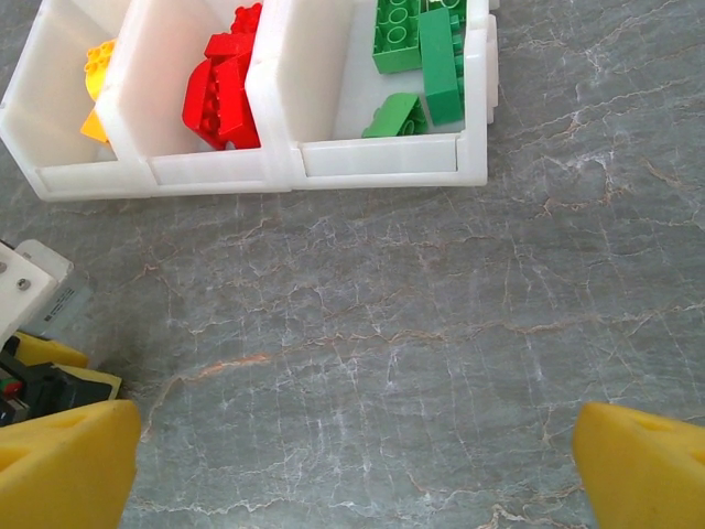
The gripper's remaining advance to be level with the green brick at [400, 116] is 19.8 cm.
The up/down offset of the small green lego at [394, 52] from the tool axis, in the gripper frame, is 7.2 cm up.
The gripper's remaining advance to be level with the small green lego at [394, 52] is 24.1 cm.
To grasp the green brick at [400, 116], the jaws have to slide right.
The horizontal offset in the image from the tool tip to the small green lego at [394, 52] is 2.4 cm to the right.
